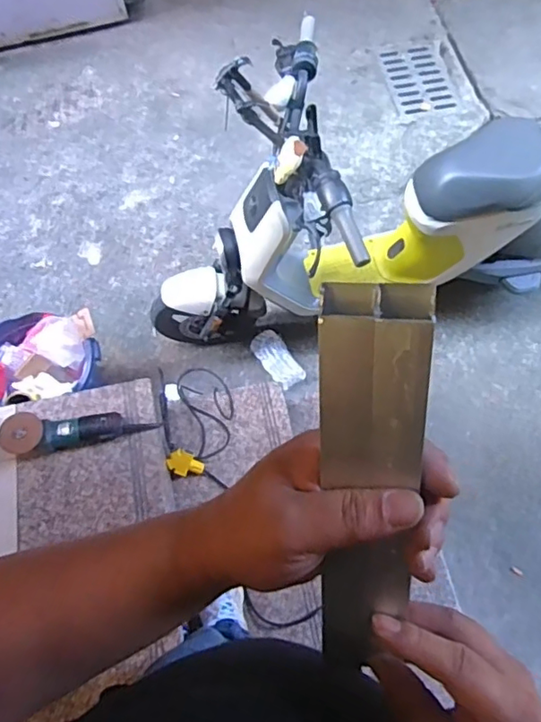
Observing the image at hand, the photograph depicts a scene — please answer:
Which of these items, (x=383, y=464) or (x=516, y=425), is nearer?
(x=383, y=464)

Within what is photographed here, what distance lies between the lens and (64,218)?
2.628 metres

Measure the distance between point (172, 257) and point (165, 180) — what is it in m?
0.437

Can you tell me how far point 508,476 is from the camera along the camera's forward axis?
195.6 centimetres

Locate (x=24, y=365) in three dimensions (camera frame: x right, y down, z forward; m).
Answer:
(-0.763, 0.015, 1.784)

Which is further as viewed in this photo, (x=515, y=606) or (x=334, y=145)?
(x=334, y=145)

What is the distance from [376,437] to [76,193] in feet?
8.882

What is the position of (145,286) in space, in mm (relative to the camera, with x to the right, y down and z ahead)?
(-526, -315, 2419)

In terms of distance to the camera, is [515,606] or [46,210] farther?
[46,210]

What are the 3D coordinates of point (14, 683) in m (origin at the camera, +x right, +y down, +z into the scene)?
(-0.144, 0.182, 0.324)

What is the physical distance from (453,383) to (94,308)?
4.796 ft

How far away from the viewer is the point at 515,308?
2242 millimetres

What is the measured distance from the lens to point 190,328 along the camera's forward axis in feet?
6.699

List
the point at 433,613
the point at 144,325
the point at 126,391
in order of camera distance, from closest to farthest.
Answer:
the point at 433,613
the point at 126,391
the point at 144,325

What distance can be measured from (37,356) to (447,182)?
1.320 metres

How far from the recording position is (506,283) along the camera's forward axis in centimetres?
202.0

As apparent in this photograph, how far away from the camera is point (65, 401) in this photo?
1.578 m

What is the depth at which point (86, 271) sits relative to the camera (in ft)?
8.151

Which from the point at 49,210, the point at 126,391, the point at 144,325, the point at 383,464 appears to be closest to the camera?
the point at 383,464

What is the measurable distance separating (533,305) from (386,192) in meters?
0.787

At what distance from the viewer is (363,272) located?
75.73 inches

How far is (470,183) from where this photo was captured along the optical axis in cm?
156.6

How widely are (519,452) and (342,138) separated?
163.1 centimetres
